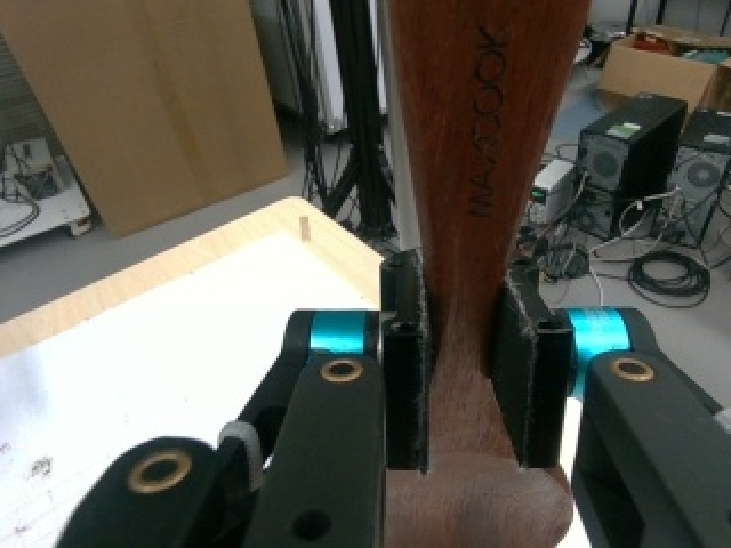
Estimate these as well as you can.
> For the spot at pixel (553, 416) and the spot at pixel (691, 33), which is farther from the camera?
The spot at pixel (691, 33)
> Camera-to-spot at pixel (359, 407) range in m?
~0.06 m
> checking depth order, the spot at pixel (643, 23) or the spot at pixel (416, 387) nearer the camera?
The spot at pixel (416, 387)
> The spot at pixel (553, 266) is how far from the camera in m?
~1.48 m
